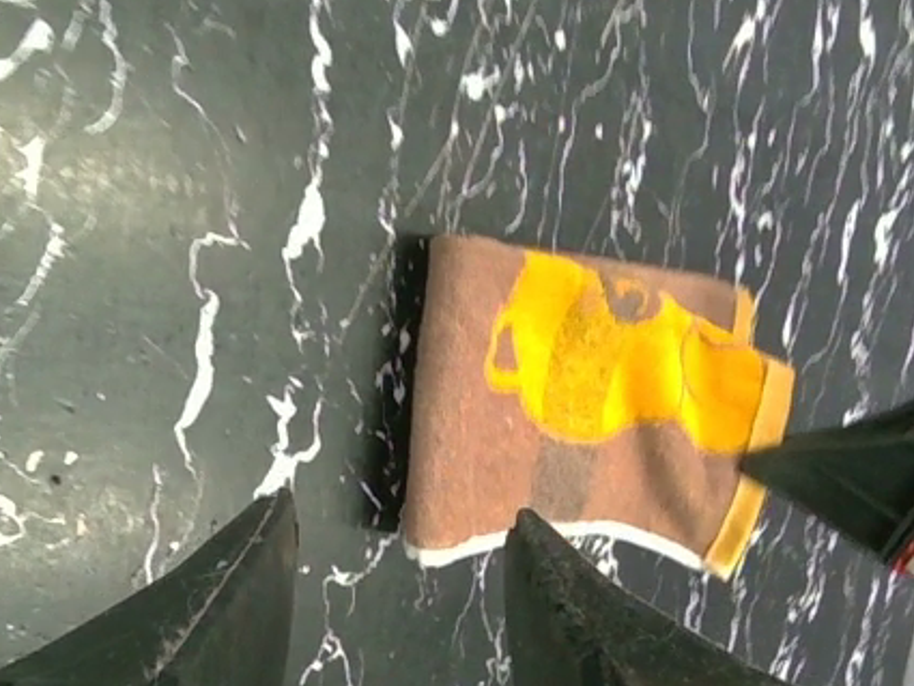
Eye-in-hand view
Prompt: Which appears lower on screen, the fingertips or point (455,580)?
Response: Point (455,580)

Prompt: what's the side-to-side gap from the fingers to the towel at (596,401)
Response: Right 9.2 cm

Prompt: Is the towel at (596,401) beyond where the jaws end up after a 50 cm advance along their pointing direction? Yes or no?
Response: No

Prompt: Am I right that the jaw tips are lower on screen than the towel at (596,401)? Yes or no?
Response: Yes

